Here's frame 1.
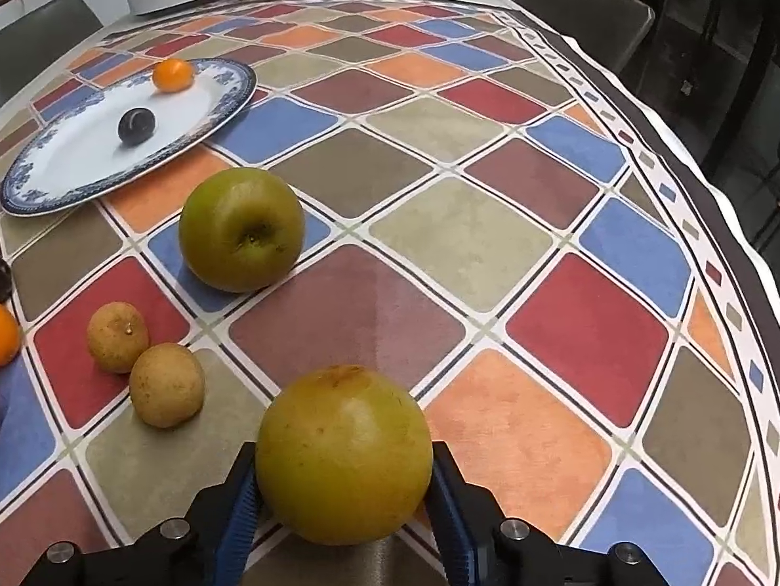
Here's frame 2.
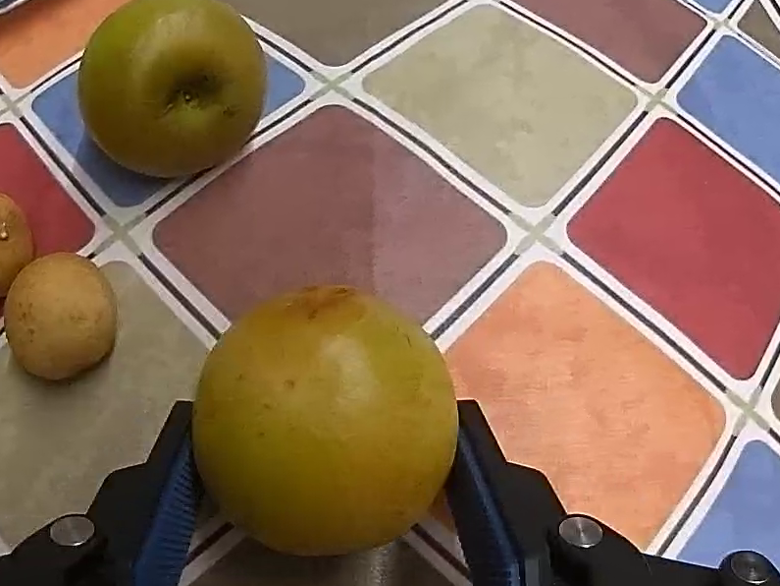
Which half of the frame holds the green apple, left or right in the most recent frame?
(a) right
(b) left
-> b
